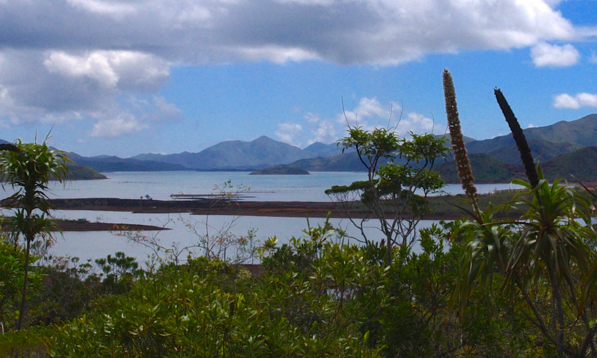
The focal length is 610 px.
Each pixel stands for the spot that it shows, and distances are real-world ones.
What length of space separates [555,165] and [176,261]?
4977 centimetres

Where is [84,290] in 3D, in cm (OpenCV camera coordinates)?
(-551, 289, 1749)

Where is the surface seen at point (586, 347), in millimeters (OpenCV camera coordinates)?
(1982, 1170, 4061)

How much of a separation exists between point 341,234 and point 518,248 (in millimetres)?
2990

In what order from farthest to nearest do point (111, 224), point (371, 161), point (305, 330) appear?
point (111, 224) → point (371, 161) → point (305, 330)

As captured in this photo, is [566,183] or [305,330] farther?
[305,330]

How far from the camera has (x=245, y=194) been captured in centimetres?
2284

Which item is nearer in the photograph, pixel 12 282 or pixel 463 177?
pixel 463 177

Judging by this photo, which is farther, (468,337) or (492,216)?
(468,337)

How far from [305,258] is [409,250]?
1.29m

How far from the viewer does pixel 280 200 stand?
244ft

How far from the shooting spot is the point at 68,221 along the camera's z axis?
53.4 meters

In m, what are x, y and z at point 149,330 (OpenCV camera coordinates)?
(-0.84, 0.88, 3.84)

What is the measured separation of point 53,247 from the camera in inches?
1258

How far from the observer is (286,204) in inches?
2642

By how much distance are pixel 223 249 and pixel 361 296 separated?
38.1 ft

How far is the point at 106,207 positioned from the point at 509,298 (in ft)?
216

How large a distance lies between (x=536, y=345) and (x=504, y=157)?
73.3 m

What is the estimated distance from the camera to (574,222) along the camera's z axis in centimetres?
362

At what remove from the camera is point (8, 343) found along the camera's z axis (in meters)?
6.16

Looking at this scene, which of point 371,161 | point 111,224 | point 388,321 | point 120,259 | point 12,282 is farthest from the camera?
point 111,224

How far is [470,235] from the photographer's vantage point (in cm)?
402

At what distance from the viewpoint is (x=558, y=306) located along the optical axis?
3.76 metres
